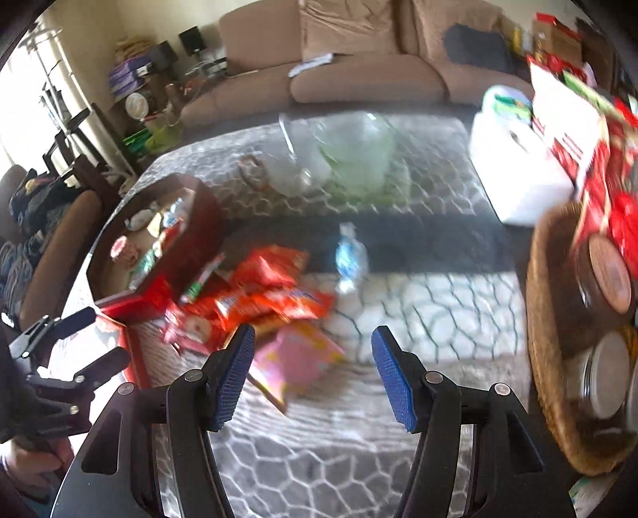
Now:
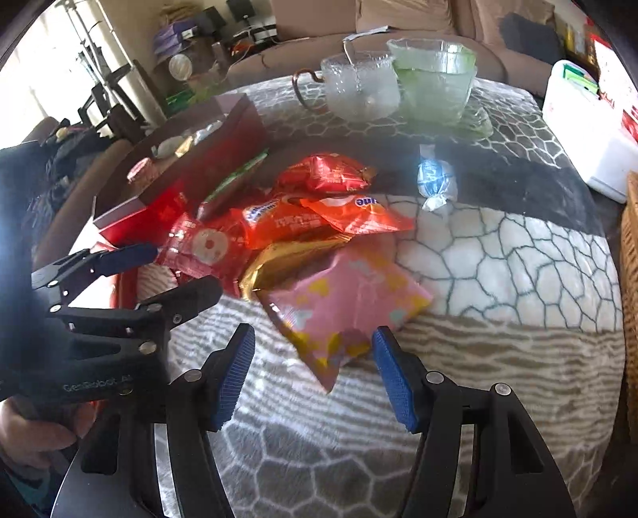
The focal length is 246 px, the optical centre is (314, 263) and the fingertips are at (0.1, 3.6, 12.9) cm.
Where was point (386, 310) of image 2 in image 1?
[315, 364]
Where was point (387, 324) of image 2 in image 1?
[316, 372]
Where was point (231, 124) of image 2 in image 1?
[193, 220]
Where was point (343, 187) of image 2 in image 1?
[281, 284]
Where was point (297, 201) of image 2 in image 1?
[251, 294]
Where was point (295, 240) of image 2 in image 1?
[253, 322]
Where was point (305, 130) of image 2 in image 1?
[253, 208]
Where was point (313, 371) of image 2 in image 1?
[274, 404]
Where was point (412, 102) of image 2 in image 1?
[339, 177]
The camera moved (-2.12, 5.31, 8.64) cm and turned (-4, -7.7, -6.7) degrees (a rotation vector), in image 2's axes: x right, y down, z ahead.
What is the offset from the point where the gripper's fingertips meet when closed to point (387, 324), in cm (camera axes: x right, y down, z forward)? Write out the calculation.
Same point in image 1: (316, 372)
Lens distortion: too large to triangulate
Depth ≈ 13.1 cm
Right of the camera ≈ 4.2 cm
Down from the camera ≈ 3.4 cm
Offset = (right, down, depth) - fingertips = (4.2, 3.4, 13.1) - (0.1, 3.6, 12.9) = (4.1, -0.2, 0.2) cm
Would the fingertips close on that exact spot? maybe
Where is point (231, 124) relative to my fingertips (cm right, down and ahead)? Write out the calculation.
Same point in image 1: (193, 220)
Lens distortion: too large to triangulate
Depth ≈ 21.7 cm
Right of the camera ≈ -8.7 cm
Down from the camera ≈ -14.7 cm
Offset = (right, down, depth) - fingertips = (-8.7, -14.7, 21.7) - (0.1, 3.6, 12.9) = (-8.8, -18.3, 8.8) cm
Would the fingertips close on that exact spot? no
